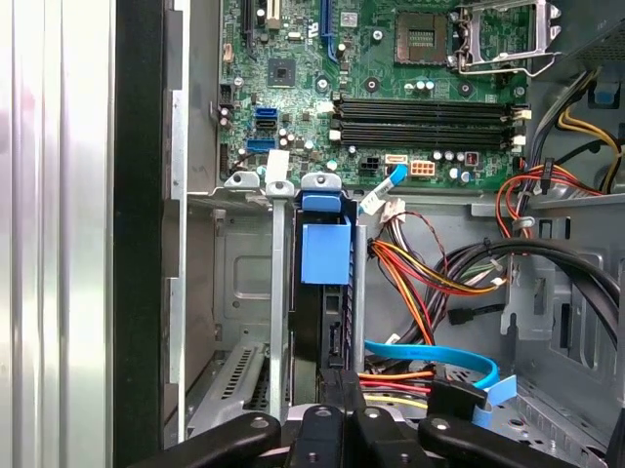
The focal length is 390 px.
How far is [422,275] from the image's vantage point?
253 millimetres

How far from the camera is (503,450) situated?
0.306 ft

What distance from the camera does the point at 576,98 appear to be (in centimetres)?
29.2

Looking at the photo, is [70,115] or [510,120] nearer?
[510,120]

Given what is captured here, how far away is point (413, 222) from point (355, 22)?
16.6cm

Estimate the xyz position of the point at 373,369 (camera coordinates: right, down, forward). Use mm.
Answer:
(41, 88, 260)

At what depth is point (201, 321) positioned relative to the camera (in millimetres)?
276

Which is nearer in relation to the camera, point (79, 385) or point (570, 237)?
point (570, 237)

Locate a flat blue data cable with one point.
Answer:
(439, 356)

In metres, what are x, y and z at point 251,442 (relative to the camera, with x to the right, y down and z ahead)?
(-0.016, 0.052, 0.098)

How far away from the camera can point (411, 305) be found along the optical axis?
255 mm

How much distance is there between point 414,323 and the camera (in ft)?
0.852

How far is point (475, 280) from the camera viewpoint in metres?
0.304

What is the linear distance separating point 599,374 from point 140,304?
0.842ft

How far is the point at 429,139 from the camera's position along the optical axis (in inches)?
11.85

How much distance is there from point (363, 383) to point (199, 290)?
14.7cm

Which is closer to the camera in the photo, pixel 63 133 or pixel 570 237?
pixel 570 237

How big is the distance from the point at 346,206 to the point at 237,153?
0.521ft

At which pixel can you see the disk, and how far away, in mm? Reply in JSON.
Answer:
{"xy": [327, 302], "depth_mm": 175}
